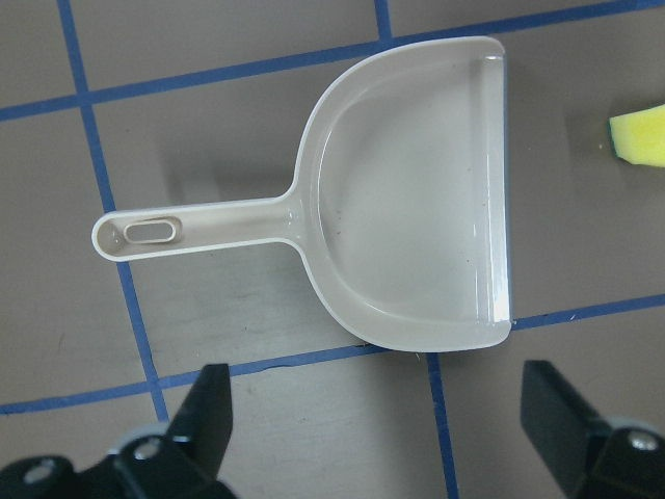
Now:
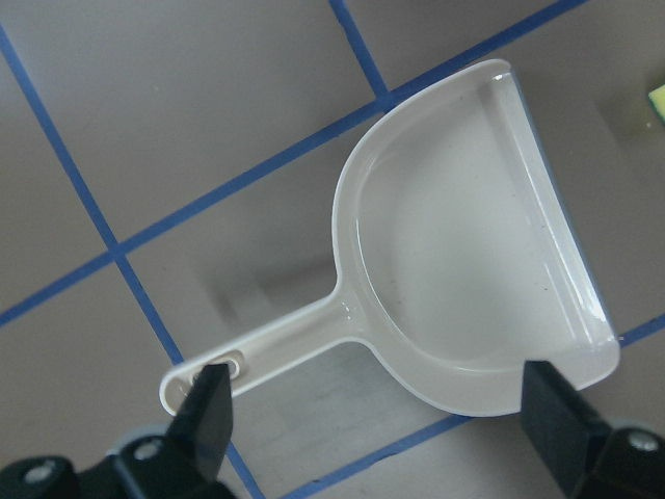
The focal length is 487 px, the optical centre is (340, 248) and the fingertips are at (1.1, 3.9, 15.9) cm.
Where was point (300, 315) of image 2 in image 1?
[246, 204]
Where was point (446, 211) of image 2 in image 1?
[406, 163]
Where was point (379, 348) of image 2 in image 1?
[310, 260]
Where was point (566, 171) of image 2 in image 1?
[520, 163]
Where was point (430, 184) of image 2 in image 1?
[400, 134]
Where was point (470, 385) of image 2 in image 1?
[375, 322]
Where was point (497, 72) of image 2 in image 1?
[492, 52]
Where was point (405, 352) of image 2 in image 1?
[329, 276]
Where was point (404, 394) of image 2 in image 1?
[316, 314]
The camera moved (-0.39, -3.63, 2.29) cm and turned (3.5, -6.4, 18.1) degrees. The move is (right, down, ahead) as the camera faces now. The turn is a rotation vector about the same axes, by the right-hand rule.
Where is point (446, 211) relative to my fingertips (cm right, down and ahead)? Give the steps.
In image 1: (406, 163)
Lens distortion: small
Without the rotation = (406, 163) rotated by (-3.5, 6.4, -18.1) degrees = (435, 167)
Parallax in y = 167 - 211 = -44 px
Pixels from centre = 167 - 248 = -81 px
Depth = (focal length · move down - pixels from centre · move ahead) / parallax = (487 · (-3.63) - (-81) · 2.29) / (-44) = (-1767.81 - (-185.49)) / (-44) = -1582.32 / (-44) = 36.0 cm
Right of the camera = (x - centre x) · depth / focal length = (446 - 340) · 36.0 / 487 = 7.8 cm
Down from the camera = (y - centre y) · depth / focal length = (211 - 248) · 36.0 / 487 = -2.7 cm
From the fingertips = (right, down, depth) - fingertips = (7.8, -2.7, 36.0) - (1.1, 3.9, 15.9) = (6.7, -6.6, 20.1) cm
Would closing now pinch that exact spot? no
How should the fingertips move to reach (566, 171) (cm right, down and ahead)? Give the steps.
In image 1: (520, 163)
Lens distortion: small
Without the rotation = (520, 163) rotated by (-3.5, 6.4, -18.1) degrees = (549, 128)
Parallax in y = 128 - 171 = -43 px
Pixels from centre = 128 - 248 = -120 px
Depth = (focal length · move down - pixels from centre · move ahead) / parallax = (487 · (-3.63) - (-120) · 2.29) / (-43) = (-1767.81 - (-274.8)) / (-43) = -1493.01 / (-43) = 34.7 cm
Right of the camera = (x - centre x) · depth / focal length = (566 - 340) · 34.7 / 487 = 16.1 cm
Down from the camera = (y - centre y) · depth / focal length = (171 - 248) · 34.7 / 487 = -5.5 cm
From the fingertips = (right, down, depth) - fingertips = (16.1, -5.5, 34.7) - (1.1, 3.9, 15.9) = (15.0, -9.4, 18.8) cm
Would closing now pinch that exact spot? no
